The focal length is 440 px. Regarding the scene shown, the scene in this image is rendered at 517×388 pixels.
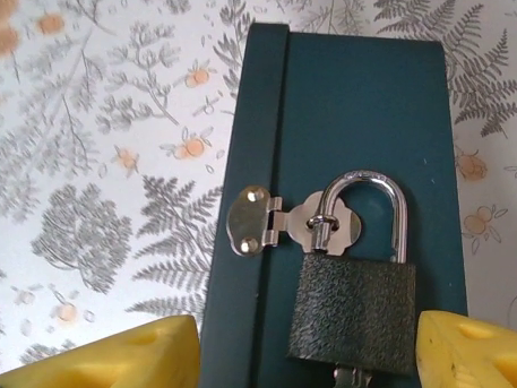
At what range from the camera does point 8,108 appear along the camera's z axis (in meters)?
0.326

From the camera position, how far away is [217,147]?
0.967 ft

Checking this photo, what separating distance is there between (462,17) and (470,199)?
0.152 meters

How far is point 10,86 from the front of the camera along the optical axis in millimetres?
333

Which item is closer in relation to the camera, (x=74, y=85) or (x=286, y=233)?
(x=286, y=233)

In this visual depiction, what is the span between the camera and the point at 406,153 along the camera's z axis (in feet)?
0.468

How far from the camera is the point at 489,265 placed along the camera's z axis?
9.69 inches

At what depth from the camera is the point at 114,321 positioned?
0.259m

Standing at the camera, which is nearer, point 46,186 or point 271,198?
point 271,198

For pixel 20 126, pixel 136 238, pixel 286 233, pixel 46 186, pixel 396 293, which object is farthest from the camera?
pixel 20 126

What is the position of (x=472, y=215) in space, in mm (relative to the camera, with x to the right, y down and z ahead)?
(130, 13, 258)

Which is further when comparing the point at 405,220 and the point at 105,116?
the point at 105,116

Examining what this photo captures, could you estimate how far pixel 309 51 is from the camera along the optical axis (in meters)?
0.163

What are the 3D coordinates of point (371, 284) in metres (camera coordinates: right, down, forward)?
(0.030, 0.024, 0.116)

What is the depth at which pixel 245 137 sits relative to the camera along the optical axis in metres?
0.148

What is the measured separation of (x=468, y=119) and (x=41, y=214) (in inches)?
11.17

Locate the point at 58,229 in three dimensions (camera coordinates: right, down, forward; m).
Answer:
(-0.122, 0.021, 0.285)

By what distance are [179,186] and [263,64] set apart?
0.143 metres

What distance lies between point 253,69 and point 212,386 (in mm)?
104

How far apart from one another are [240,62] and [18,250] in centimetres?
18.8

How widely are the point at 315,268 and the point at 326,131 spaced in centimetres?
5.0

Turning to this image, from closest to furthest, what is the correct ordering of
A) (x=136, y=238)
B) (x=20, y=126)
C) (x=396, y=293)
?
(x=396, y=293), (x=136, y=238), (x=20, y=126)

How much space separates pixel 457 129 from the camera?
281mm
